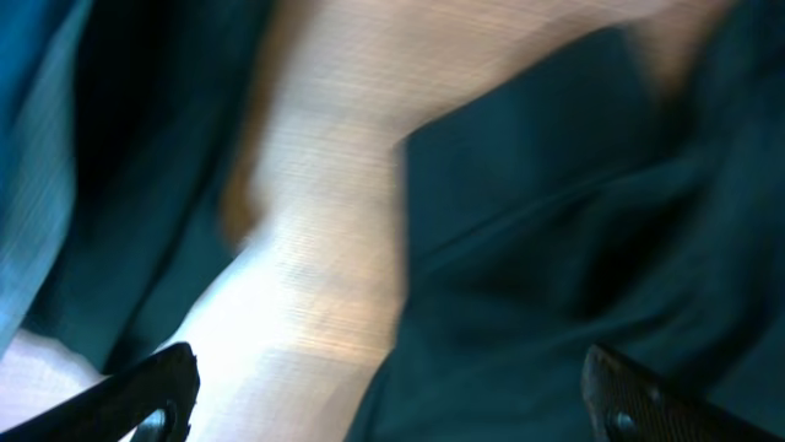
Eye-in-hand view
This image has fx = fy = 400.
depth reading for the dark green corduroy garment seen at (595,204) (cm):
21.7
the black garment seen at (167,50) lateral displacement from the gripper axis (cm; positive means right):
-8.4
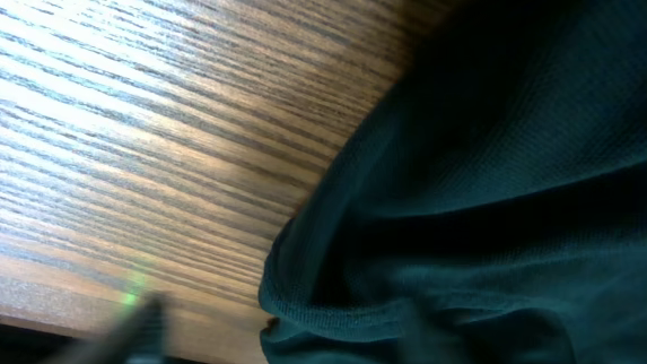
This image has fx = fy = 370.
depth reading for the dark green corduroy garment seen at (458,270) (cm):
10.3
the dark green corduroy garment lateral displacement from the gripper axis (cm; positive means right):
4.9
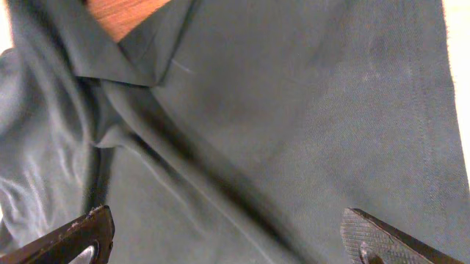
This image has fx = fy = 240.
depth reading for the garment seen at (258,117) (cm):
18.7
the garment lateral displacement from the gripper axis (cm; count right as positive):
2.0
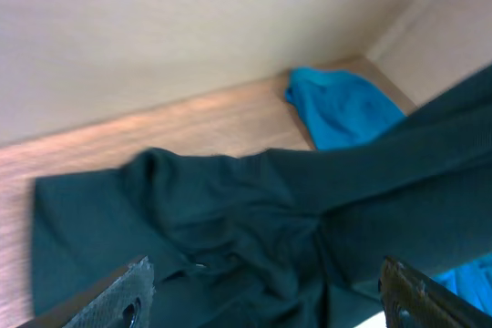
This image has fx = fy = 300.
depth reading for the blue cloth seen at (346,112) (cm):
50.0
the dark green corduroy garment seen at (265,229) lateral displacement from the gripper axis (cm; count right as positive):
-0.4
